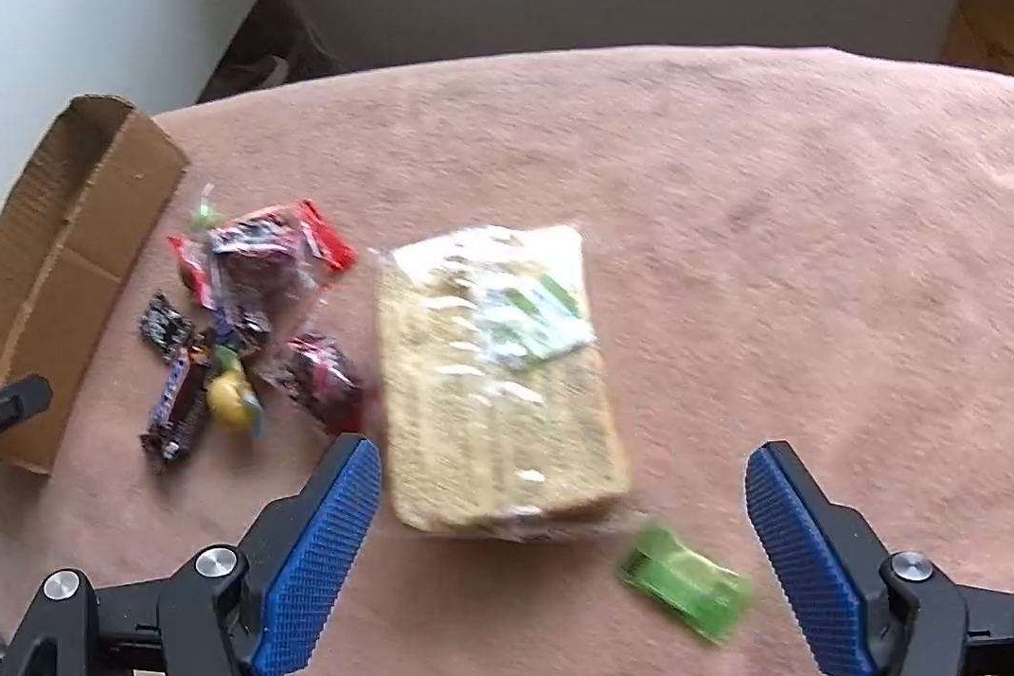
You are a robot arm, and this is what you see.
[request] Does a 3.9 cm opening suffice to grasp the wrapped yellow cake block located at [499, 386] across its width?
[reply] nope
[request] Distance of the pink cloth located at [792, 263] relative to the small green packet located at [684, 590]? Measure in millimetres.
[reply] 134 mm
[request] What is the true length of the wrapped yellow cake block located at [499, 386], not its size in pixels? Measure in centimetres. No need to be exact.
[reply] 11 cm
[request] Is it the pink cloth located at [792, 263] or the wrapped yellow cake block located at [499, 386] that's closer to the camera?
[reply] the wrapped yellow cake block
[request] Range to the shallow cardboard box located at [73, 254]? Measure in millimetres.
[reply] 258 mm
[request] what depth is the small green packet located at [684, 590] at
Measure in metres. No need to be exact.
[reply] 0.18 m
